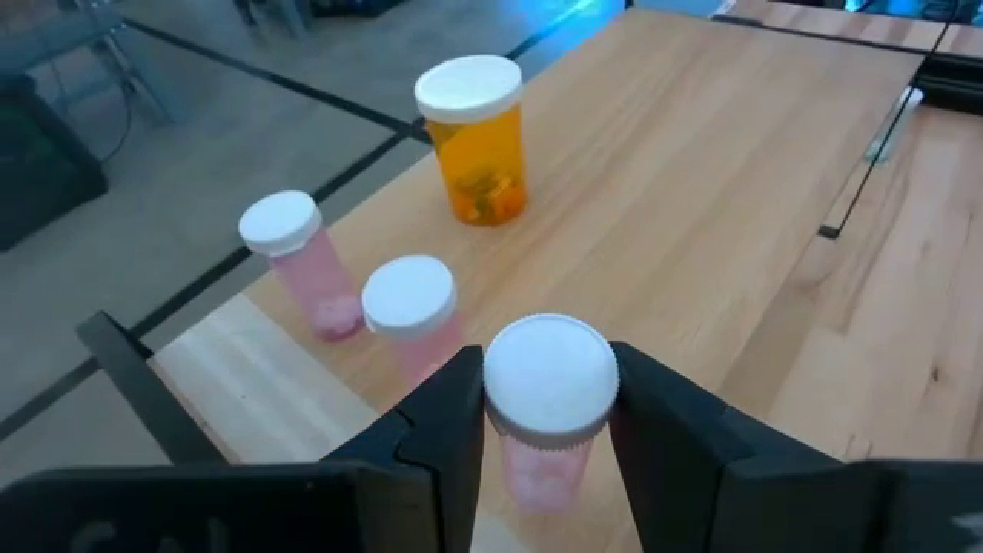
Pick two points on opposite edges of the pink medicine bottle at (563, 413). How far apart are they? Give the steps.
Physical span ≈ 2.1 cm
Opposite edges: (489, 413), (607, 413)
Span in the image = 607 - 489 = 118 px
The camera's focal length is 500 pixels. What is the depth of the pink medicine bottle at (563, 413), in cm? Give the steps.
Distance = focal length · physical span / span in the image = 500 · 2.1 / 118 = 8.9 cm
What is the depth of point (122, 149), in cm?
239.4
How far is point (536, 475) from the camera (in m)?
0.113
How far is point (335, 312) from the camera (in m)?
0.201
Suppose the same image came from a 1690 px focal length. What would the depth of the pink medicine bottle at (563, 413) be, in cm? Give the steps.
Distance = focal length · physical span / span in the image = 1690 · 2.1 / 118 = 30.1 cm
